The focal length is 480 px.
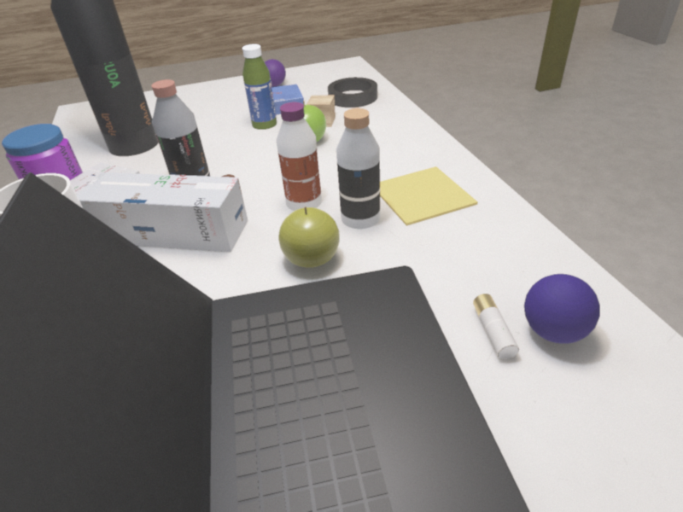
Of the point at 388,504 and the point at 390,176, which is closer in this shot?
the point at 388,504

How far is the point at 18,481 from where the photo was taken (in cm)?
25.7

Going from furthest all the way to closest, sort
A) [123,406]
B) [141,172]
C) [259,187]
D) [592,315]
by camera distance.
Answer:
1. [141,172]
2. [259,187]
3. [592,315]
4. [123,406]

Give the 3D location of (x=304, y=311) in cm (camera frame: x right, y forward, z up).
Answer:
(-3.9, 50.5, -5.9)

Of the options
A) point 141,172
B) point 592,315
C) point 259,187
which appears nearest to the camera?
point 592,315

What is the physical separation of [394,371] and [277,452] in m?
0.126

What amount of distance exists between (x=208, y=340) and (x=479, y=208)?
393mm

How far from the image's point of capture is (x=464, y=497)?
353mm

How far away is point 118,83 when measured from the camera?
29.89 inches

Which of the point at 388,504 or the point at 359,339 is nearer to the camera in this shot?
the point at 388,504

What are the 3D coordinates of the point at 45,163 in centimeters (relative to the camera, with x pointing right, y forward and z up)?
(-42.2, 68.4, 13.2)

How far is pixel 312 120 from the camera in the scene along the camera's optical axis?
78.2 cm

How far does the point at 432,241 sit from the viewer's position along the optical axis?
0.602 m

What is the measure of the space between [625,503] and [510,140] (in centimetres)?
199.0

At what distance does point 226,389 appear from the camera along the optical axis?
0.437 meters

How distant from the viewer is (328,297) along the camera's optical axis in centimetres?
52.1

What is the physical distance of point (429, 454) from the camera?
0.379 meters

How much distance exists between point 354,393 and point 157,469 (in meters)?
0.168

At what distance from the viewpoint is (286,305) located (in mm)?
515

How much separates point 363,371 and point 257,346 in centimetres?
10.9

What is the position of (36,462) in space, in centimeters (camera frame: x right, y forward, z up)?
(-17.2, 27.0, -11.7)

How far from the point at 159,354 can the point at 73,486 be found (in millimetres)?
136
